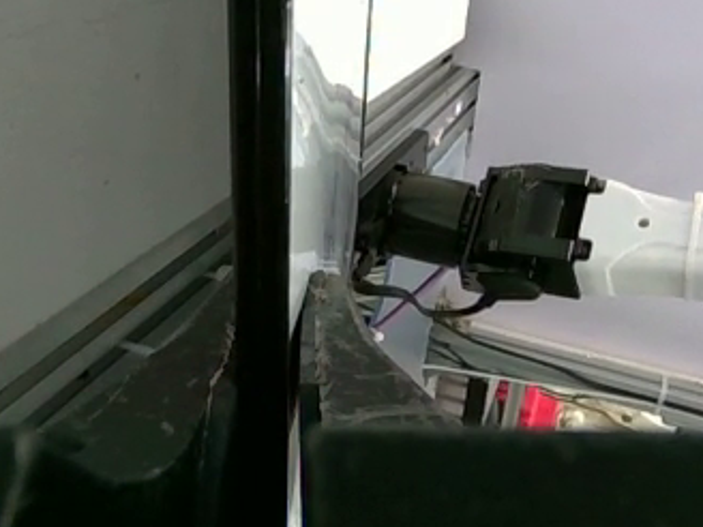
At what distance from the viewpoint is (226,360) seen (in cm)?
10.0

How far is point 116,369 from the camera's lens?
31.5 centimetres

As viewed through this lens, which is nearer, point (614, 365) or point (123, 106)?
point (123, 106)

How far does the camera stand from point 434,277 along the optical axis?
713 mm

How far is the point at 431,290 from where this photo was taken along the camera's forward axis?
72.9cm

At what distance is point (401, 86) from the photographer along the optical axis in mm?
603

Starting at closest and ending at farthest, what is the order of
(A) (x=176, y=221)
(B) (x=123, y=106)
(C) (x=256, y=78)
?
(C) (x=256, y=78), (B) (x=123, y=106), (A) (x=176, y=221)

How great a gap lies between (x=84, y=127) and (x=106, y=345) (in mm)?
86

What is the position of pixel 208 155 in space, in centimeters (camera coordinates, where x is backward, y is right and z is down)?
(-34.4, -5.9, -4.5)

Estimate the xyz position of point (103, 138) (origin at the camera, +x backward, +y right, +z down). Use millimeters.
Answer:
(-272, -82, -41)

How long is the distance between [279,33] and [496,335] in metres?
0.845

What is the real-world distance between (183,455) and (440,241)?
1.696ft

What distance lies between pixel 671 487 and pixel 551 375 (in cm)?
87.2

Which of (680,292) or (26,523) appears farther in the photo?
(680,292)

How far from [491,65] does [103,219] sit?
61.3 cm

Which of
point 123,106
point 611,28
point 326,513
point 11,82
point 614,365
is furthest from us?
point 614,365

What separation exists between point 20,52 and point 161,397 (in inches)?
6.67

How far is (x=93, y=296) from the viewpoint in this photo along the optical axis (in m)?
0.289

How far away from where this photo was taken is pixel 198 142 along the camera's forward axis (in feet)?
1.093

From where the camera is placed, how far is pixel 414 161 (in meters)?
0.654

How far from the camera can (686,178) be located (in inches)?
31.86

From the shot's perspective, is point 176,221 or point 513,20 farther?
point 513,20

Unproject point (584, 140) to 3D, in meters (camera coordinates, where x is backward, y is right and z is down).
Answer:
(-0.829, 0.228, -0.122)
